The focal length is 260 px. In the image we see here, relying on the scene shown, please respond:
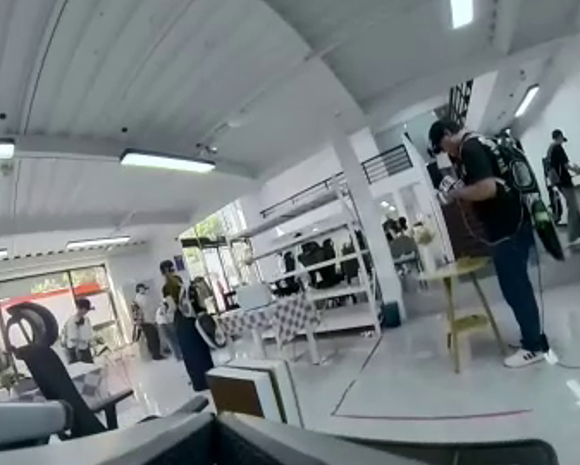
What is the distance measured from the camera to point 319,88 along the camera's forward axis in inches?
113.86

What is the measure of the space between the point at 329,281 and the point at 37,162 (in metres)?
4.11

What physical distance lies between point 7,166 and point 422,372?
13.713 feet

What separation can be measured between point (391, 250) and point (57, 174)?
4.59 meters

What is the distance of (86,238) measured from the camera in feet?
11.75

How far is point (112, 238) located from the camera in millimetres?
3822

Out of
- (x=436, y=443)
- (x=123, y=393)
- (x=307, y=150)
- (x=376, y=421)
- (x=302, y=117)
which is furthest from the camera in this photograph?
(x=307, y=150)

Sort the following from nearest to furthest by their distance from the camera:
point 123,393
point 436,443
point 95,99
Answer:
point 436,443, point 123,393, point 95,99

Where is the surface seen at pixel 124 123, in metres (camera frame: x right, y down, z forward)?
(-1.523, -1.145, 2.172)

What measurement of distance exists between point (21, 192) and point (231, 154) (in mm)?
2769

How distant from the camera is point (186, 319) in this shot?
8.248 feet

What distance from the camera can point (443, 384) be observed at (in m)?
1.55

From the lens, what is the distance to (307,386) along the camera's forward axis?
2.05m

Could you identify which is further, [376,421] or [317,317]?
[317,317]

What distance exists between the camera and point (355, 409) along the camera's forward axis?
154.6cm

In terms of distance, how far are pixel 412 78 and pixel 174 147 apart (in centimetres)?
305.8

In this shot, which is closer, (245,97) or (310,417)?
(310,417)

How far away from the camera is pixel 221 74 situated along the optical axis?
7.215ft

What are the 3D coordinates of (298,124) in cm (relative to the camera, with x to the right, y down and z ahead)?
(14.7, -142.2, 349.0)

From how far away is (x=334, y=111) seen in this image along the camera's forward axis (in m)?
3.44

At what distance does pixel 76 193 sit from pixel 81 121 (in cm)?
136.2

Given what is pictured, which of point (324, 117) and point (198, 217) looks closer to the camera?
point (324, 117)

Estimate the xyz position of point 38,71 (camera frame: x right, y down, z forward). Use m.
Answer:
(-1.626, -1.273, 1.199)
